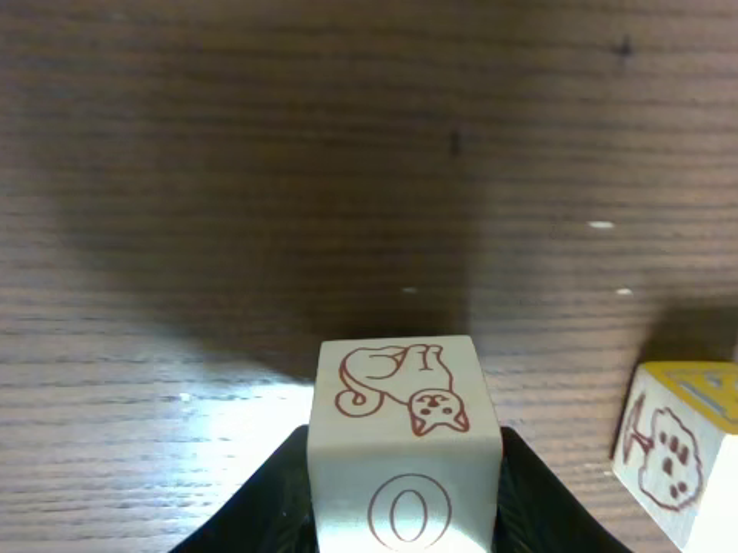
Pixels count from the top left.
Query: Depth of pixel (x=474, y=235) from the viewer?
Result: 4.1 in
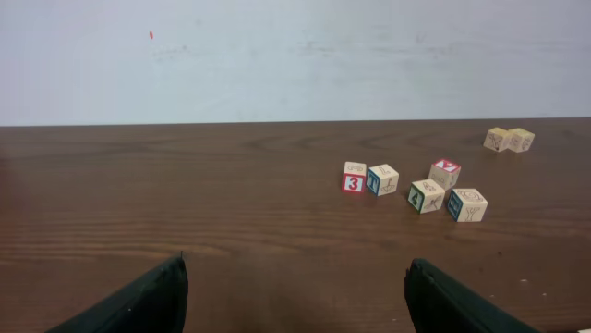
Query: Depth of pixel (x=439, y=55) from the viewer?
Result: 22.7 in
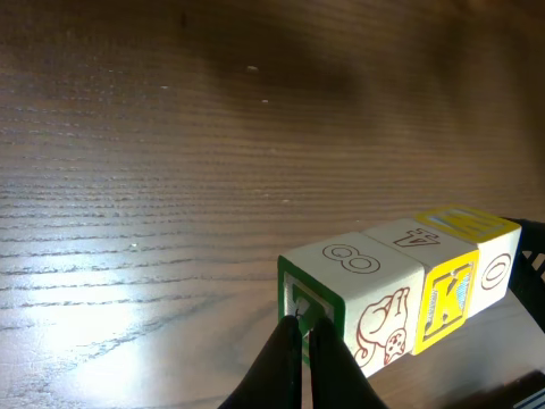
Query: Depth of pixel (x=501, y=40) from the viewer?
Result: 10.1 in
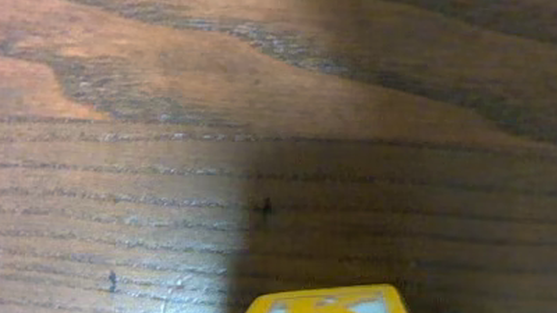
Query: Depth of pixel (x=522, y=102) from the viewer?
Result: 3.7 in
